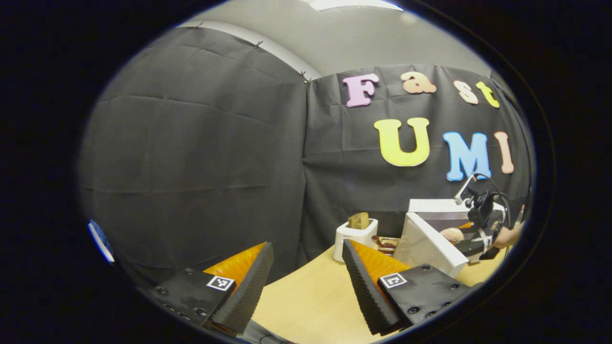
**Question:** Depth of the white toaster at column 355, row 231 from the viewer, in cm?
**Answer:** ~49.8 cm

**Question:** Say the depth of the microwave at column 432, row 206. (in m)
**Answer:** ~0.412 m

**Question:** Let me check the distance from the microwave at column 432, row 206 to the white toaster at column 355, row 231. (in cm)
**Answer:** ~32.5 cm

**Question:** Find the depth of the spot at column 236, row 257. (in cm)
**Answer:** ~10.0 cm

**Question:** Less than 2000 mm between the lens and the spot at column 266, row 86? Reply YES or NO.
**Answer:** YES

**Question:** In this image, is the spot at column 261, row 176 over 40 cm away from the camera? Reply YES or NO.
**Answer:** YES

